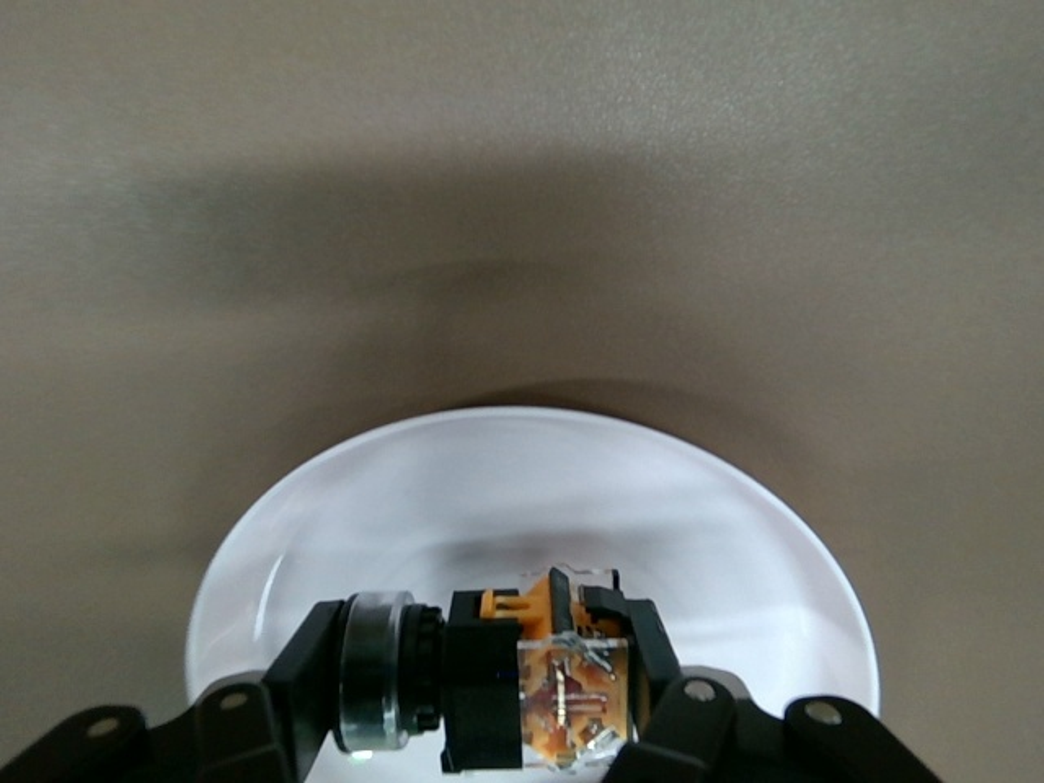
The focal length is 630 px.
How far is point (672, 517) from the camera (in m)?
0.149
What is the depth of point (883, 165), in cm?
12.8
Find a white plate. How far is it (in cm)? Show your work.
Location: (441, 504)
Edge pixels: (218, 550), (838, 565)
Size in the image = √((838 − 218)² + (565 − 550)²) = 620 px
Actual size ≈ 14.4 cm
Distance = focal length × actual size / size in the image = 630 × 14.4 / 620 = 14.6 cm
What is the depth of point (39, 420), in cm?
15.4
